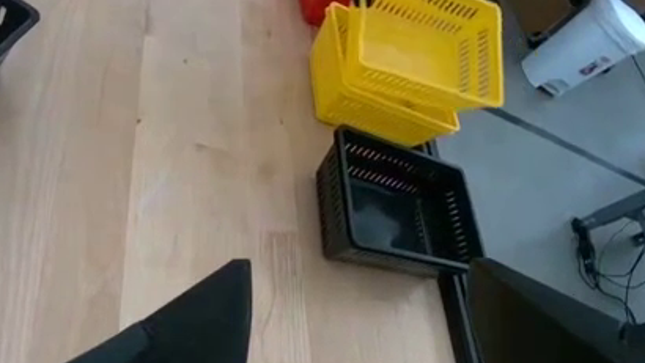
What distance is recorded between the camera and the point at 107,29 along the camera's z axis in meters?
0.402

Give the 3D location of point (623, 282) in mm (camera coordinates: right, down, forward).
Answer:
(1527, 511, 2584)

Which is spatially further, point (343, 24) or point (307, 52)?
point (307, 52)

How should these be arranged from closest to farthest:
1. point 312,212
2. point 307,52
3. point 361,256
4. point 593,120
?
point 361,256, point 312,212, point 307,52, point 593,120

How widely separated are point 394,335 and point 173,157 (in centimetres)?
23.2

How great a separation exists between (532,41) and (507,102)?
0.873 meters

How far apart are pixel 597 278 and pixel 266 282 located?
99.05 inches

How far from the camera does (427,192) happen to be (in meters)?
0.515

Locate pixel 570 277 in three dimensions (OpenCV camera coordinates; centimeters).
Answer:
(114.6, 44.5, 236.0)

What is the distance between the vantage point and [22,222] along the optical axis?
29.7 centimetres

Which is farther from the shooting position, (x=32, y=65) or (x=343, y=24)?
(x=343, y=24)

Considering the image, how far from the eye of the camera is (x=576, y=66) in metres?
3.050

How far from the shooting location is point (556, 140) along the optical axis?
2999 millimetres

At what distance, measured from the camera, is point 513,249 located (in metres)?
2.181

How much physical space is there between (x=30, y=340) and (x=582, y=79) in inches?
135.28

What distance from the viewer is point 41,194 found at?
31.1 cm

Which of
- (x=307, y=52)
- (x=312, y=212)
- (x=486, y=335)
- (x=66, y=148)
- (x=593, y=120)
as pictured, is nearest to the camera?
(x=486, y=335)

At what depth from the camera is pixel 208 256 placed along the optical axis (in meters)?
0.360

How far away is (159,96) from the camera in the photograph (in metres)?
0.401

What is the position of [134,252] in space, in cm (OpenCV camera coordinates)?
(-12.3, 4.6, 33.0)

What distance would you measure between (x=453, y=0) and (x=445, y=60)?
6.0cm

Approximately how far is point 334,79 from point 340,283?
0.610 feet

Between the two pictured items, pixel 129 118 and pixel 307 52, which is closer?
pixel 129 118
